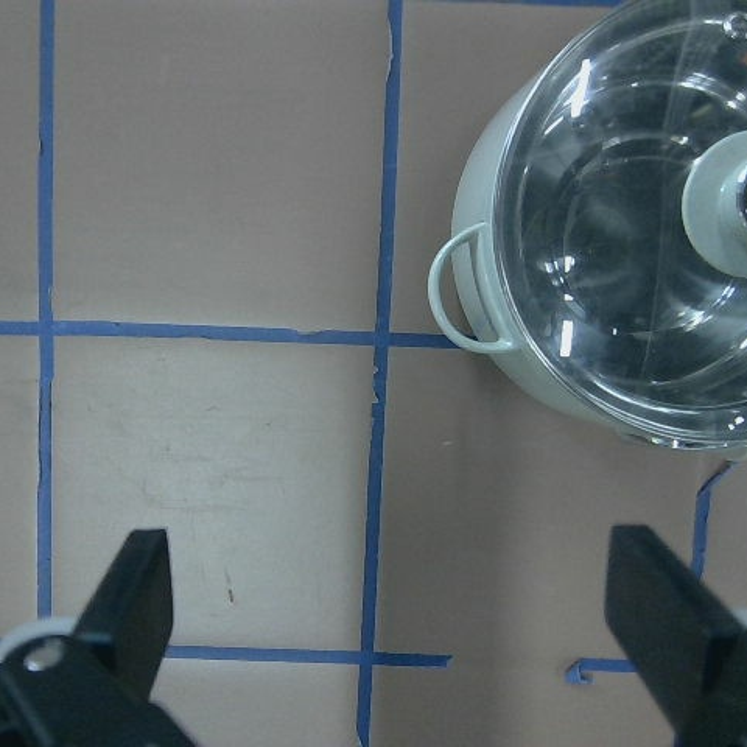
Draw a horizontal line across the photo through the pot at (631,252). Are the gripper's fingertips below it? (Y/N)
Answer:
Y.
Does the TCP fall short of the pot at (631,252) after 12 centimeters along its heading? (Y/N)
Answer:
Y
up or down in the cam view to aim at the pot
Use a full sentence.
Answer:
In the wrist camera image, pointing straight at the pot requires the gripper to move up.
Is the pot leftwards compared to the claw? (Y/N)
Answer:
N
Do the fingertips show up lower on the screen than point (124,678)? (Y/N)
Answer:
N.
